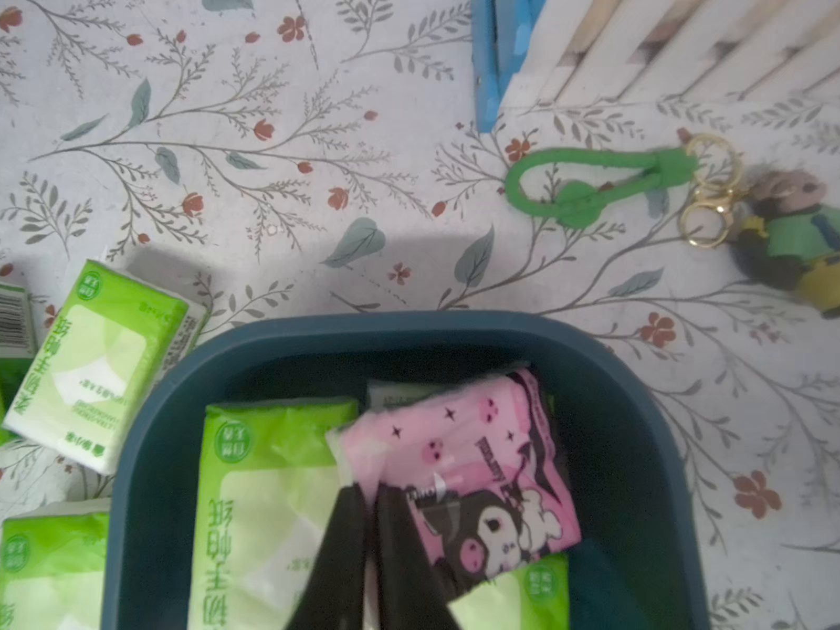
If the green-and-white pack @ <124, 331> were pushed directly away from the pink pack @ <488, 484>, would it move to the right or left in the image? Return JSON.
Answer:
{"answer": "left"}
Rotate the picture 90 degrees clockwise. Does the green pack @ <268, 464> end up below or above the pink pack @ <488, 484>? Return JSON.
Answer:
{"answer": "above"}
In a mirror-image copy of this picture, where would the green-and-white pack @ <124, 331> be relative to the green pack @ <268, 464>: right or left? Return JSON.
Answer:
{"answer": "right"}
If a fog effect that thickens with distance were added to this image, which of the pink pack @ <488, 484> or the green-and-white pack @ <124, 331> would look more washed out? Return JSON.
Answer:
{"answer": "the green-and-white pack"}
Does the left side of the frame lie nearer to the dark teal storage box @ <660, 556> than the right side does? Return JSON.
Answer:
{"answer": "no"}
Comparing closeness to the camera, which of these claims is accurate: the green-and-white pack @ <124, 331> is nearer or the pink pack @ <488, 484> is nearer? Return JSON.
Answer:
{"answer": "the pink pack is nearer"}
